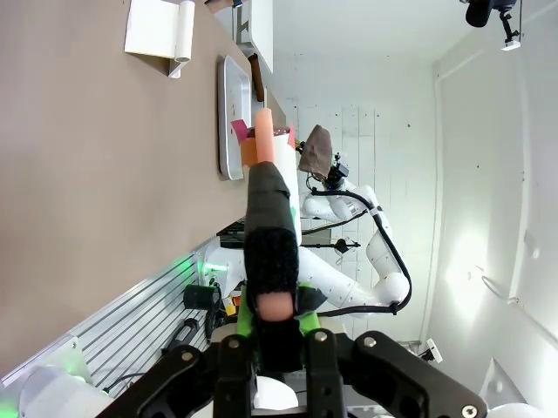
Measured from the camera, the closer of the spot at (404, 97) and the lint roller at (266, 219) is the lint roller at (266, 219).
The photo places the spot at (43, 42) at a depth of 8.5 in.
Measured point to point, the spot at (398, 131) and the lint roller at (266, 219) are 158.0 in apart.
